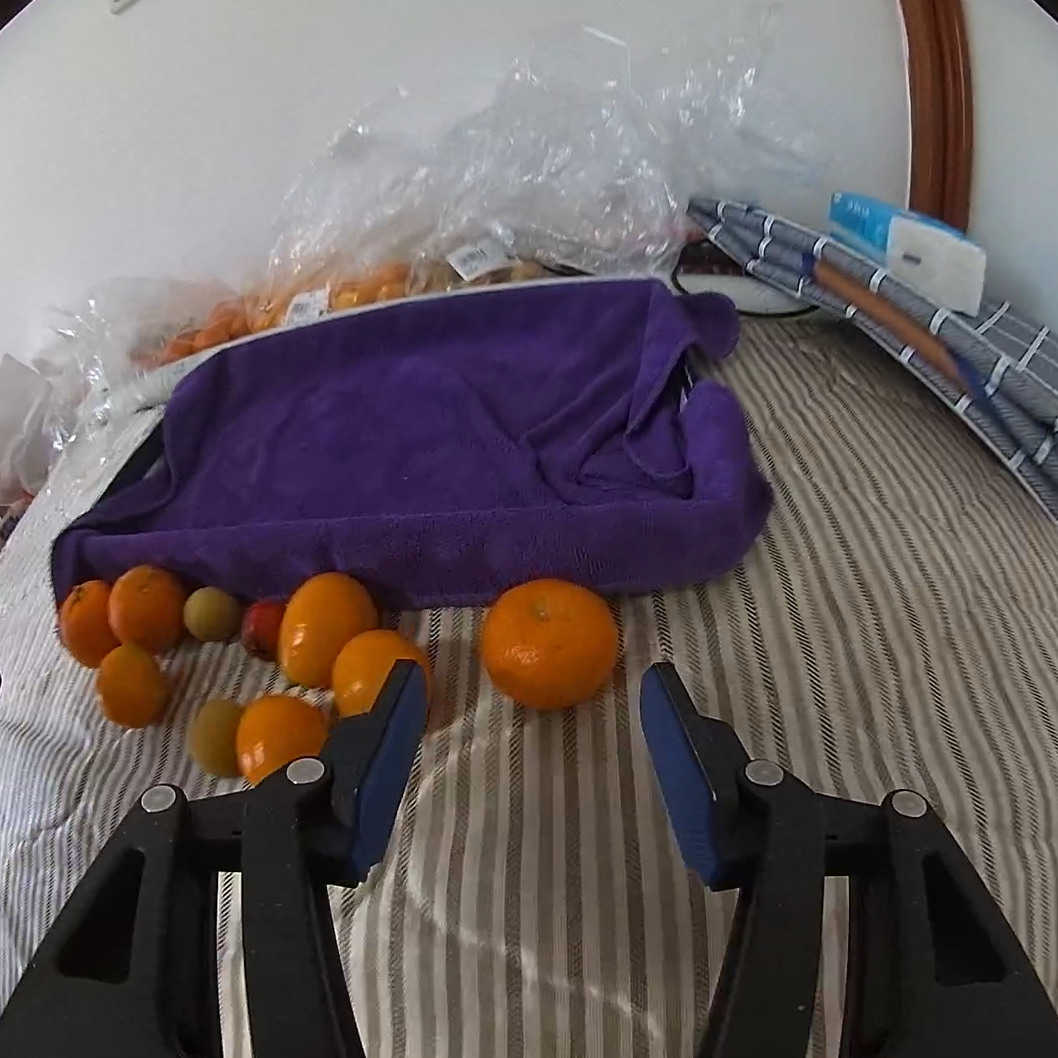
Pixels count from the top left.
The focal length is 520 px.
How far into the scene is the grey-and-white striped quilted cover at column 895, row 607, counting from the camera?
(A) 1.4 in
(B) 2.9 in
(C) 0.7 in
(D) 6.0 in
D
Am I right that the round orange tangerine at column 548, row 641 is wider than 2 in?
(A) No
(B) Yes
A
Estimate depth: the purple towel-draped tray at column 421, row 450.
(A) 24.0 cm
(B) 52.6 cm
A
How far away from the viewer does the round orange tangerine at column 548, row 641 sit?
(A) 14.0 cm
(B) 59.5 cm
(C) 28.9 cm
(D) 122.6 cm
A
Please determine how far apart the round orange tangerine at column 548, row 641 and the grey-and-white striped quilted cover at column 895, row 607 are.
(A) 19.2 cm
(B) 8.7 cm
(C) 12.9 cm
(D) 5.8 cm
C
